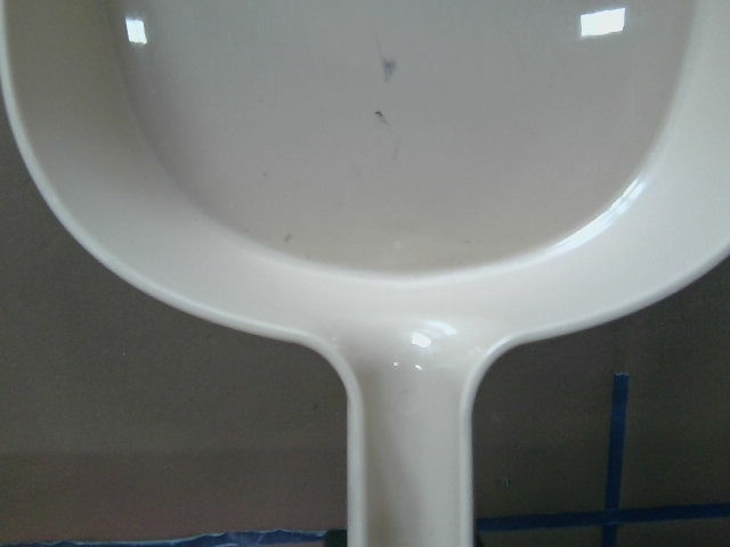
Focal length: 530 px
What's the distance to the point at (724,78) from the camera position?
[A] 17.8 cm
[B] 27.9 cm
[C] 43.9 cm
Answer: A
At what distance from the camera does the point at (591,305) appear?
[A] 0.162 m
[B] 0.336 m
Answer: A
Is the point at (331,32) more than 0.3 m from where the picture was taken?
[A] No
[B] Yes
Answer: A
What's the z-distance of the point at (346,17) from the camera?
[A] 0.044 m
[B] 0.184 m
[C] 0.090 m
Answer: B
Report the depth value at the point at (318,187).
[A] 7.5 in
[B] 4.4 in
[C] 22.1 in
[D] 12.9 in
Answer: A
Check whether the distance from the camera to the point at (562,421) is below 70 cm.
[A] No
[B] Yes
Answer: B
